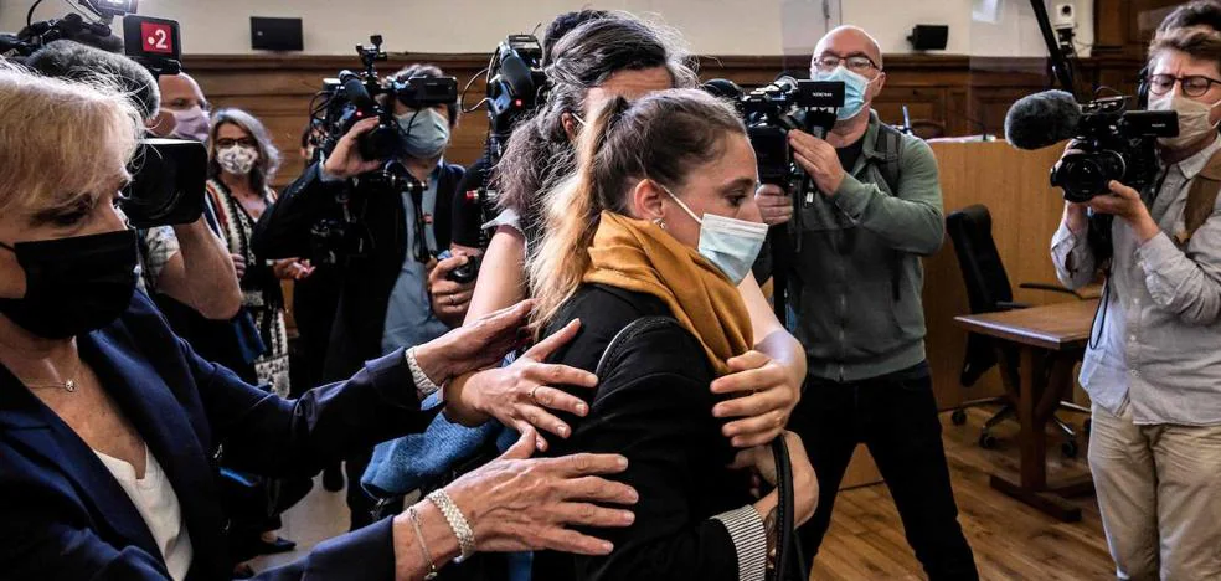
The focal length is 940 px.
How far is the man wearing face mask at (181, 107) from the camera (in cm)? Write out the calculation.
Opposite edges: (183, 72), (183, 138)
Physical span ≈ 18.8 cm
Span in pixels = 138 - 72 = 66 px
Distance from the camera = focal length × physical span / span in pixels = 940 × 18.8 / 66 = 267.8 cm
